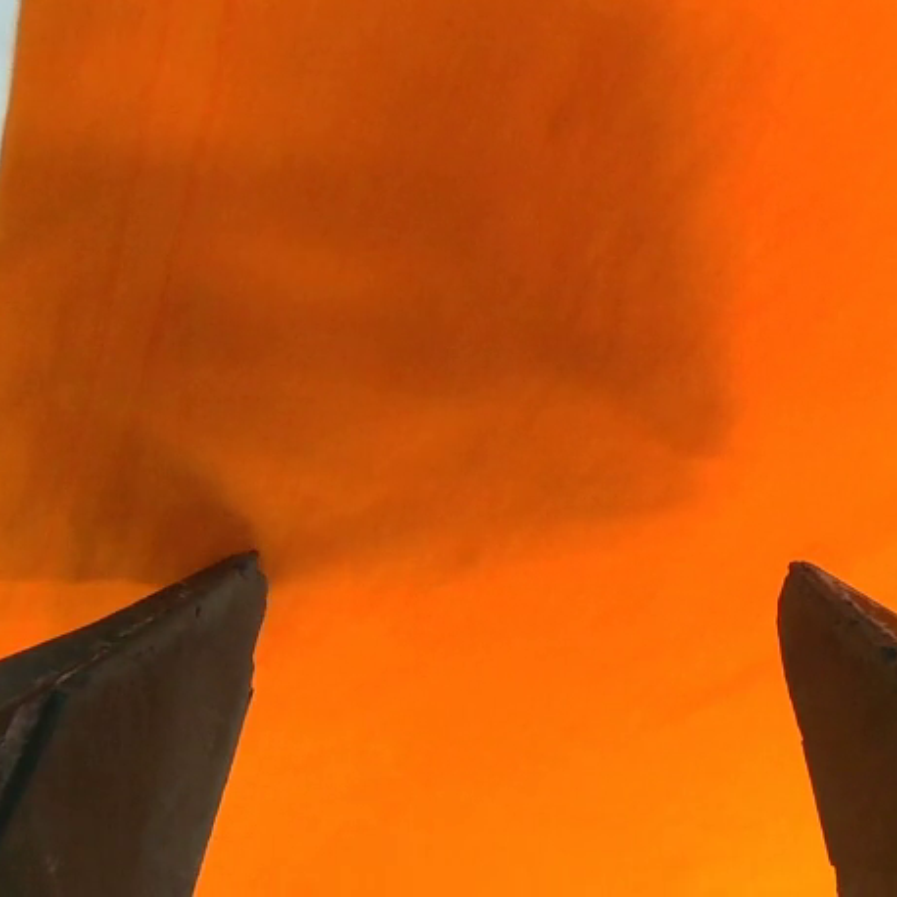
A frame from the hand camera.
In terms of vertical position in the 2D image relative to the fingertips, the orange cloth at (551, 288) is further up.
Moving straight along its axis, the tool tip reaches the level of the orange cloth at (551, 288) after 25 millimeters.
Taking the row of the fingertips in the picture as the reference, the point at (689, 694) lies below it.
